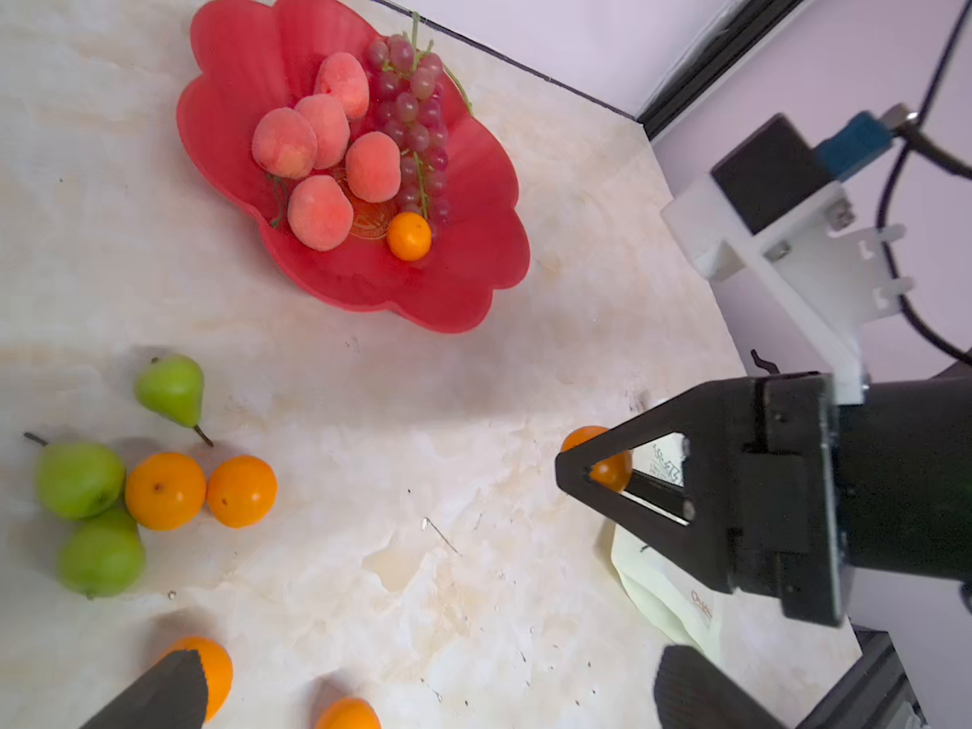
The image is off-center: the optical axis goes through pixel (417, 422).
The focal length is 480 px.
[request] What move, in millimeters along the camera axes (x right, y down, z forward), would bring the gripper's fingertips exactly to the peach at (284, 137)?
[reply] (-87, -206, 200)
